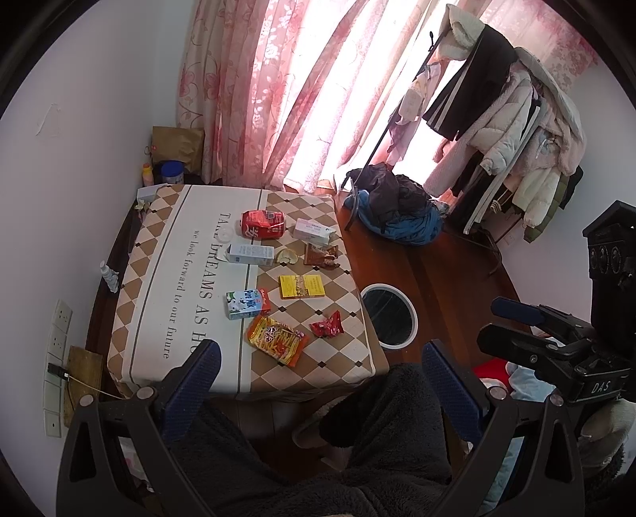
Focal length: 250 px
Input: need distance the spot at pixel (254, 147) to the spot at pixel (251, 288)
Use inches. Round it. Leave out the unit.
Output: 34
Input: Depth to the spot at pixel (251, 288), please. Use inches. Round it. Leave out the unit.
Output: 21
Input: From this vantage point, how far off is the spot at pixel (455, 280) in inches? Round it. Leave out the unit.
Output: 58
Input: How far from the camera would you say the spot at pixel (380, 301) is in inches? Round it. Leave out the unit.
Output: 37
